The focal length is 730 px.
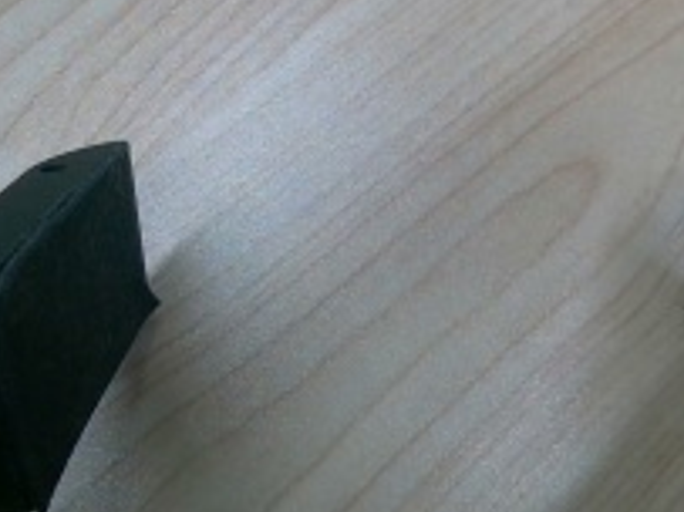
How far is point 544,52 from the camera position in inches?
4.69

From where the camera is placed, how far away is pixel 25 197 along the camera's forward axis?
0.078 m

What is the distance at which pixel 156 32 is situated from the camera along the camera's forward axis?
0.121 m

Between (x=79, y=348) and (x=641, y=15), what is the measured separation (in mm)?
103

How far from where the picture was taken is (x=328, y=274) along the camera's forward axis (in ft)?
0.352

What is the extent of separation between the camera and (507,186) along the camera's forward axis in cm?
11.1

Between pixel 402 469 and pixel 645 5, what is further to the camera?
pixel 645 5

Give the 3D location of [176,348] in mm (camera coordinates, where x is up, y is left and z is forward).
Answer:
(-13, 23, 104)

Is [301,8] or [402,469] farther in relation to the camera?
[301,8]

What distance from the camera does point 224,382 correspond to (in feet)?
0.336

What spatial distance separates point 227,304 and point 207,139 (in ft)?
0.088

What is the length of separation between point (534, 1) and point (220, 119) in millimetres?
57

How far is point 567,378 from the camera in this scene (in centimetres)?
10.1

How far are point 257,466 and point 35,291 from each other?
4.2 centimetres

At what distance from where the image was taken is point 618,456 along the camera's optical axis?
0.098 metres

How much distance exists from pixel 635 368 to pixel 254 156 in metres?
0.064

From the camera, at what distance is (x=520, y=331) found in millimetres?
104

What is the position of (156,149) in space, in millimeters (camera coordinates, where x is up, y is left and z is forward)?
(17, 29, 114)

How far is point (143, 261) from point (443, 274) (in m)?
0.042

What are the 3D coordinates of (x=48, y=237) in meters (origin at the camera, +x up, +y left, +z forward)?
(0.002, 0.029, 0.073)
